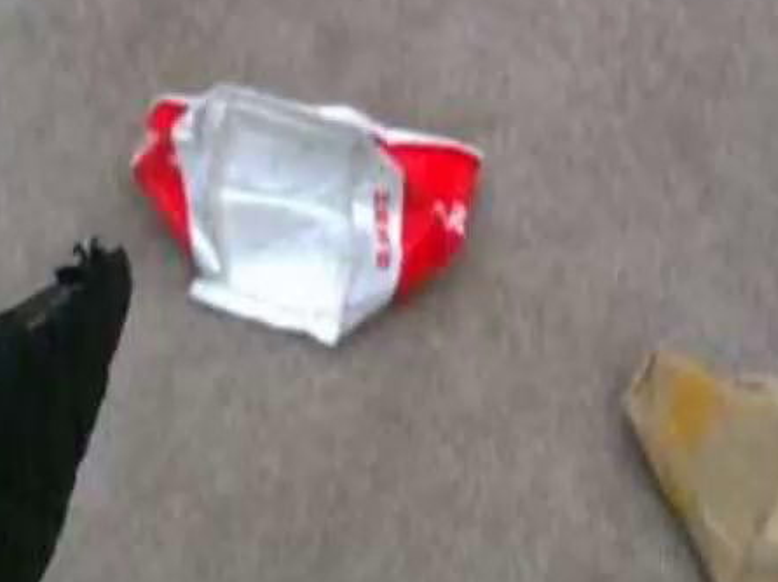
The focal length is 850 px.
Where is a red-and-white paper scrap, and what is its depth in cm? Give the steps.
Position in the image: (306, 206)
Edges: (133, 162), (451, 261)
Size in the image = √((451 - 133)² + (261 - 162)²) = 333 px
Real size ≈ 14.1 cm
Depth = focal length × real size / size in the image = 850 × 14.1 / 333 = 36.0 cm
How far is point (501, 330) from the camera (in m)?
0.385
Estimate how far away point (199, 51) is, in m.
0.451
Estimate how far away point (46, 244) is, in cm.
38.2
